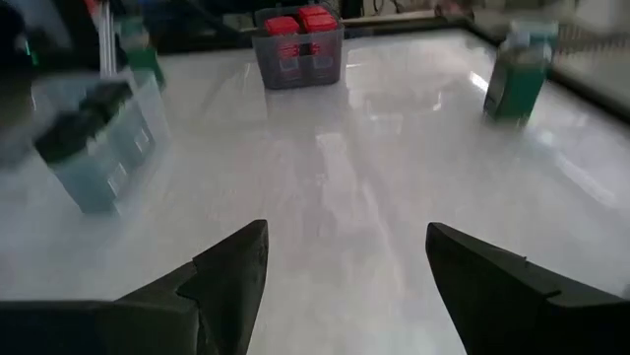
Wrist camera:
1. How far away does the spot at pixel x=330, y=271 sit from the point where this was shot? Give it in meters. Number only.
0.246
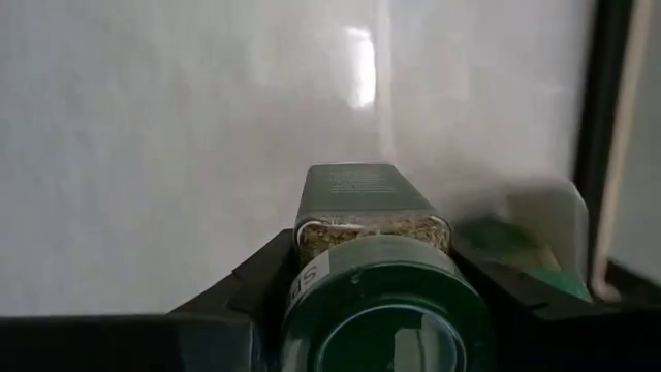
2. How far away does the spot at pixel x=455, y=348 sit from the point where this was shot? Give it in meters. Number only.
0.067
